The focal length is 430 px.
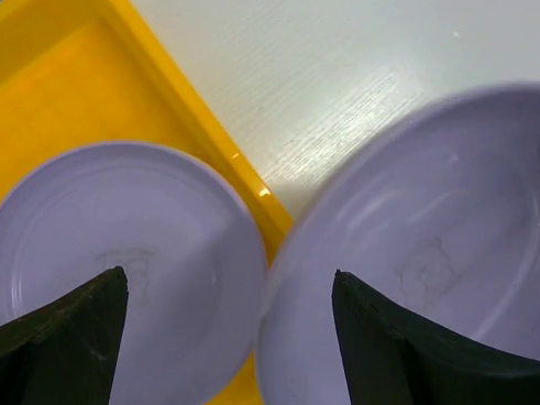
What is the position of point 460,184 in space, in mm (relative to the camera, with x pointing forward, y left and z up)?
(196, -85, 8)

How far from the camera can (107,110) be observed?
1.179 ft

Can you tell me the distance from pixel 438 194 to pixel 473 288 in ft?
0.20

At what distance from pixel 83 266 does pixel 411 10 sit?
0.35 m

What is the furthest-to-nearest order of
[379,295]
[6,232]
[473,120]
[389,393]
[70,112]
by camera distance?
[70,112]
[6,232]
[473,120]
[379,295]
[389,393]

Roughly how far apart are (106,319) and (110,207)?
0.642 feet

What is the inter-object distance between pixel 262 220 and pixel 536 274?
177mm

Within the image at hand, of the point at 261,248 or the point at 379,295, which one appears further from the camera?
the point at 261,248

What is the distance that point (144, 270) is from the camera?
30.3 cm

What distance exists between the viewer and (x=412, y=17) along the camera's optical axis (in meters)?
0.40

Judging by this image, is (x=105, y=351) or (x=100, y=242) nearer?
(x=105, y=351)

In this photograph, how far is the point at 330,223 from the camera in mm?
164

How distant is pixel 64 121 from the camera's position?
0.35 m

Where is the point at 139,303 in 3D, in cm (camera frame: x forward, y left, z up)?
(29.9, 9.3, -7.2)

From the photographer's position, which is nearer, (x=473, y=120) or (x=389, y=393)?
(x=389, y=393)

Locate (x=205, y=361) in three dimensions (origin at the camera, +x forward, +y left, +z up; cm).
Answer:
(29.3, 4.5, -11.1)

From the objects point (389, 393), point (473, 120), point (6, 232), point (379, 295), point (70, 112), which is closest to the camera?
point (389, 393)

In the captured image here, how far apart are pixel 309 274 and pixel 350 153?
23.5 centimetres

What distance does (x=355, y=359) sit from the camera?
0.381ft

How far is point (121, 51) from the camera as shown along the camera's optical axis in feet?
1.19

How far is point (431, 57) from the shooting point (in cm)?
39.6

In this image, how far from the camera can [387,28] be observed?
0.39 m

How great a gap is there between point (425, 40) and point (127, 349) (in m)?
0.36
